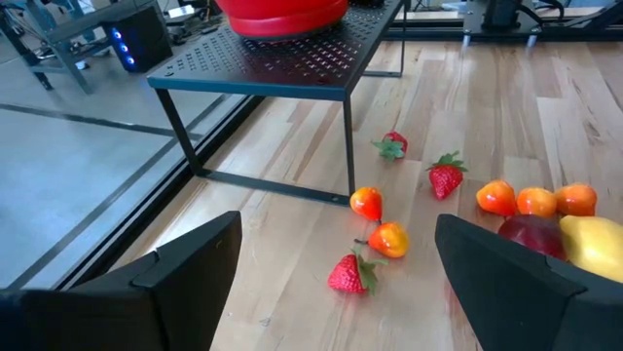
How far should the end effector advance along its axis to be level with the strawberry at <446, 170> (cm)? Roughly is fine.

21 cm forward.

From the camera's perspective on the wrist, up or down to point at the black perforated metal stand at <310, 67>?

I'd say up.

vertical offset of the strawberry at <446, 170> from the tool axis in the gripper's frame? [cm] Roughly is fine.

The gripper's vertical error to the strawberry at <446, 170>, expressed in its own frame, is 5 cm down.

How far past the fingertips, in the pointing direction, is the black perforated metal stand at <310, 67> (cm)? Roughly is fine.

Around 21 cm to go.

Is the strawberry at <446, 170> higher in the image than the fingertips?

Yes.

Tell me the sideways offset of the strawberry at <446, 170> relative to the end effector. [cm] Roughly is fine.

13 cm right.

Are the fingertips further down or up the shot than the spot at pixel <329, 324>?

The fingertips are further up in the shot.

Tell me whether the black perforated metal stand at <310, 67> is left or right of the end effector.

For the black perforated metal stand at <310, 67>, it's left.

